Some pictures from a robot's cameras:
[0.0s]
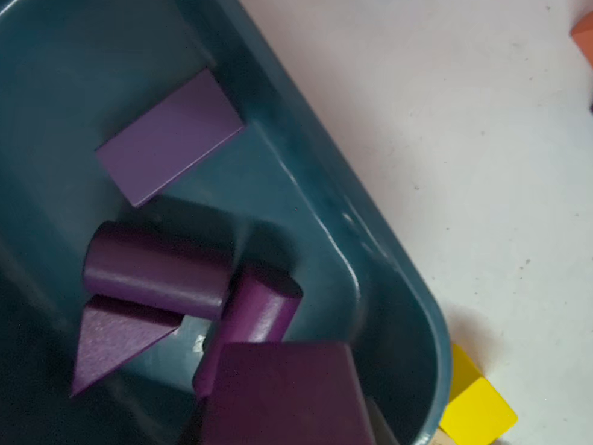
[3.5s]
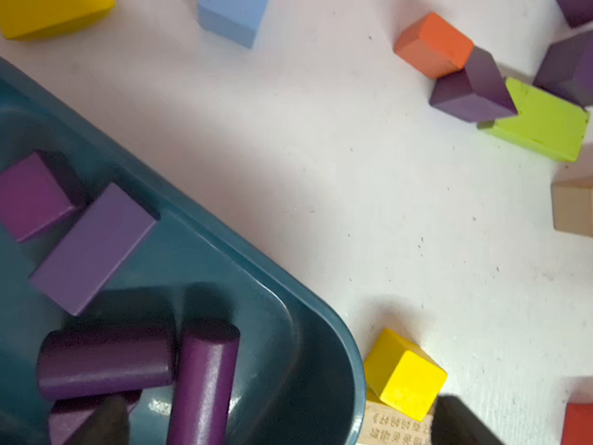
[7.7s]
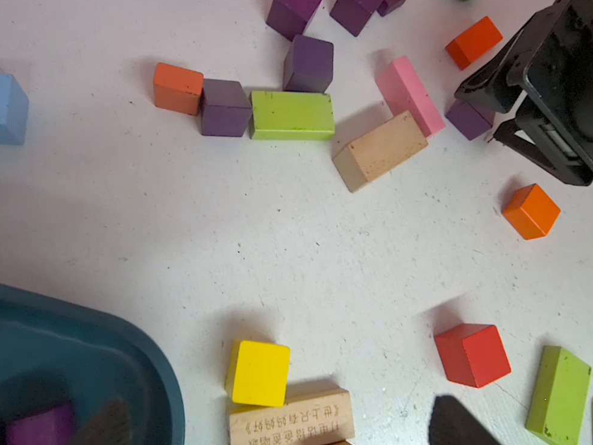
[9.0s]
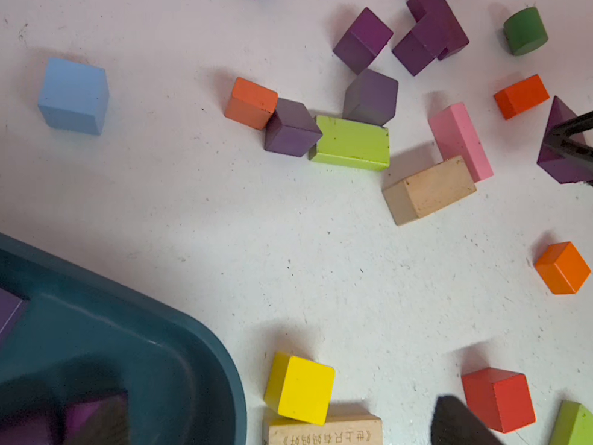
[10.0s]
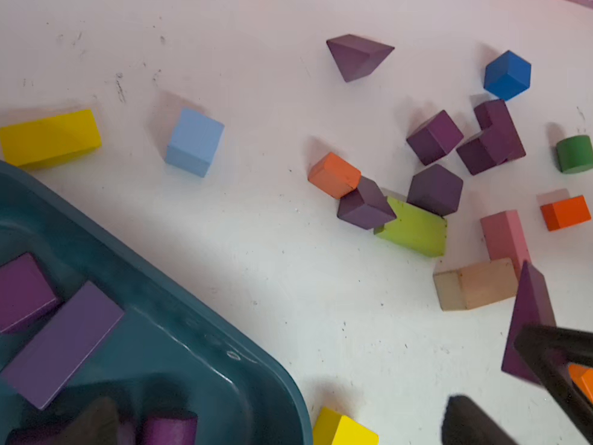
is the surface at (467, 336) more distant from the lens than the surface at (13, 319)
yes
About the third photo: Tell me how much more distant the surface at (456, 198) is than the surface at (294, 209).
approx. 4.3 cm
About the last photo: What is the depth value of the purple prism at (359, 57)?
approx. 33.0 cm
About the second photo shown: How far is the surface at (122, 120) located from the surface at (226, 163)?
approx. 5.8 cm
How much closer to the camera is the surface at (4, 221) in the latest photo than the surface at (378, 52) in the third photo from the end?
10.0 cm
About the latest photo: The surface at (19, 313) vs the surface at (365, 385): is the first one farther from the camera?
no
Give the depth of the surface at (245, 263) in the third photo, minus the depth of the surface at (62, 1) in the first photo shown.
10.1 cm
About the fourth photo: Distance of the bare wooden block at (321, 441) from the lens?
approx. 25.0 cm
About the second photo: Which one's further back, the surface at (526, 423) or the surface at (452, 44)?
the surface at (526, 423)
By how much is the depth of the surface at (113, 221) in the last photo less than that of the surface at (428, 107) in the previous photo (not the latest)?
8.8 cm
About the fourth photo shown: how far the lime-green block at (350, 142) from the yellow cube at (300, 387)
approx. 15.9 cm
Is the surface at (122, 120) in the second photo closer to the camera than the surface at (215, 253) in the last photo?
yes
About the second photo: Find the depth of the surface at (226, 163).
approx. 22.0 cm
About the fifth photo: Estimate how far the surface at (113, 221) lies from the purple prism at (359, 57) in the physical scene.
approx. 22.6 cm
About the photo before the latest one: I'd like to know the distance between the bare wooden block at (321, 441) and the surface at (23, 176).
approx. 23.0 cm
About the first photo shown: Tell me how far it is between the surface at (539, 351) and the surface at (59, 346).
approx. 24.8 cm
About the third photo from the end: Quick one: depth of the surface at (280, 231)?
approx. 27.8 cm
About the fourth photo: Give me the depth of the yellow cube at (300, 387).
approx. 23.5 cm
